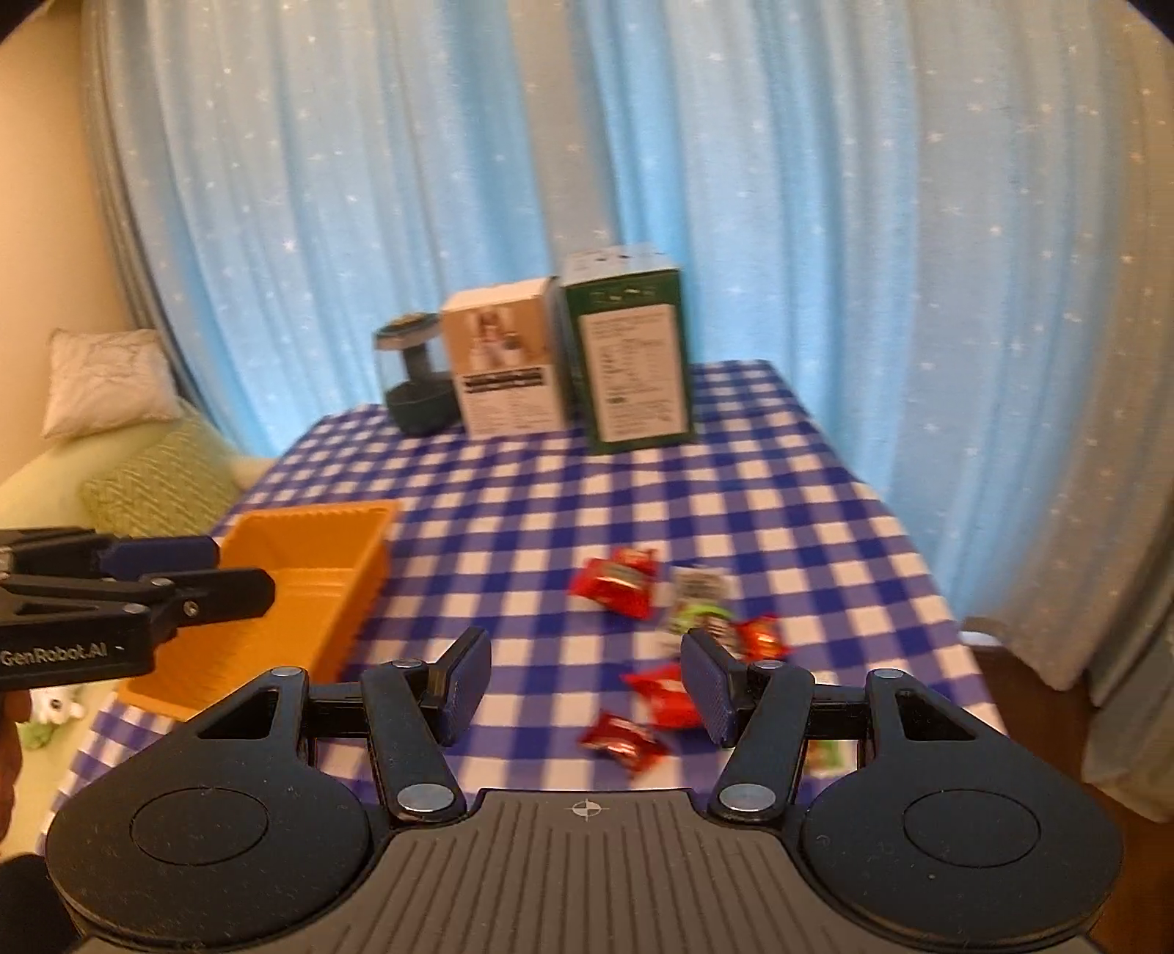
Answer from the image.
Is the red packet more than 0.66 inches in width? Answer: Yes
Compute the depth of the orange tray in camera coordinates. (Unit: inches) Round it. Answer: Around 21 inches.
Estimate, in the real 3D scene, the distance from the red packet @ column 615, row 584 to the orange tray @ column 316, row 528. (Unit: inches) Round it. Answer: It's about 13 inches.
